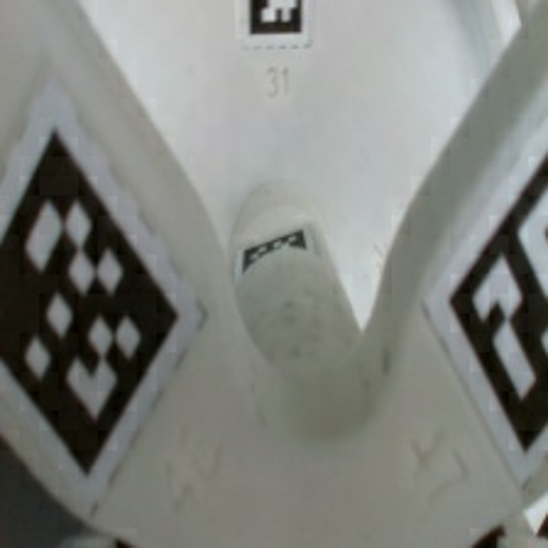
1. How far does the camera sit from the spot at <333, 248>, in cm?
16.2 cm
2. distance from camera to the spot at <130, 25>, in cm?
14.5 cm
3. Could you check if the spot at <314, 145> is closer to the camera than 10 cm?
No
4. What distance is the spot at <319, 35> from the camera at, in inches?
5.8 in
